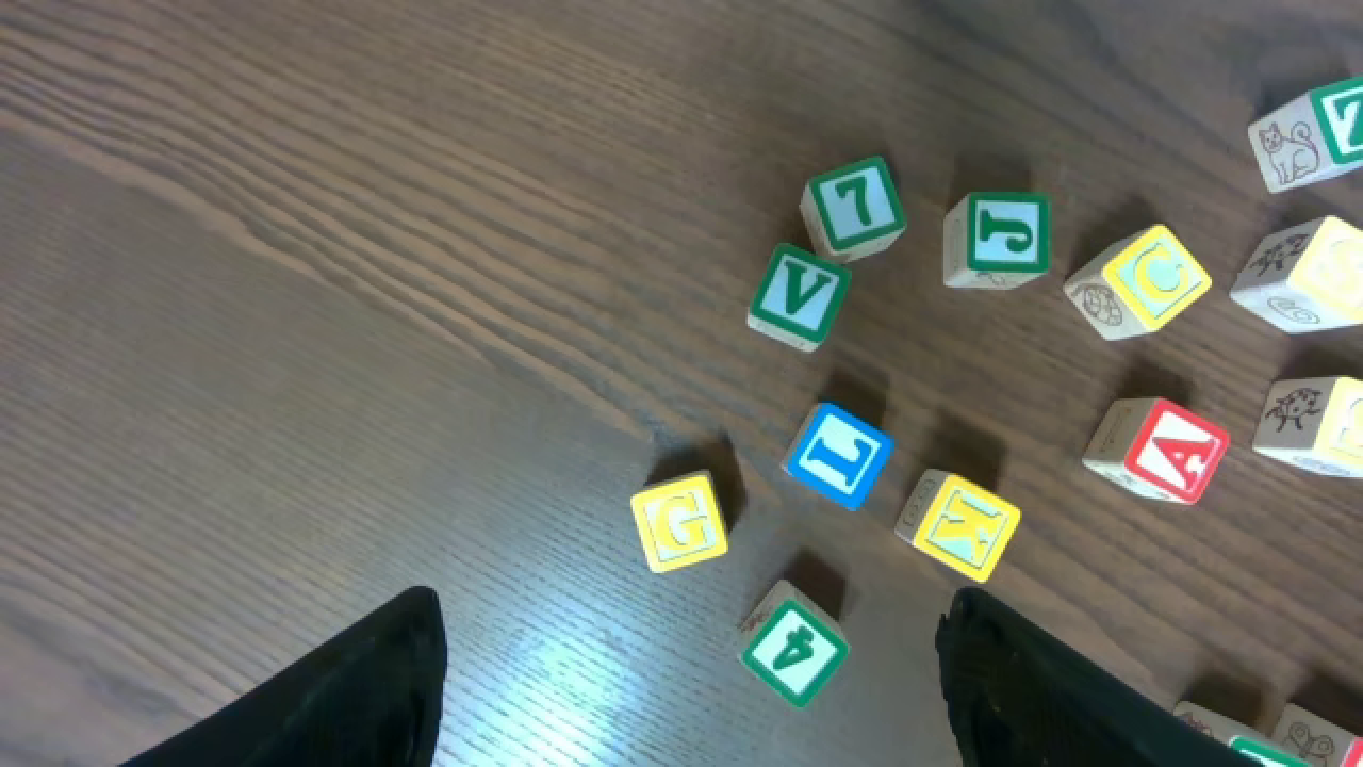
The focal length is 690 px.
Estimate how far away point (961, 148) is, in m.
0.287
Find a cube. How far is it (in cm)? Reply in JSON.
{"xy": [848, 203], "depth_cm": 25.8}
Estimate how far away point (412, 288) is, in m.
0.298
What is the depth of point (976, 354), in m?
0.282
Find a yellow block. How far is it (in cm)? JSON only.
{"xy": [678, 520], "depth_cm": 25.5}
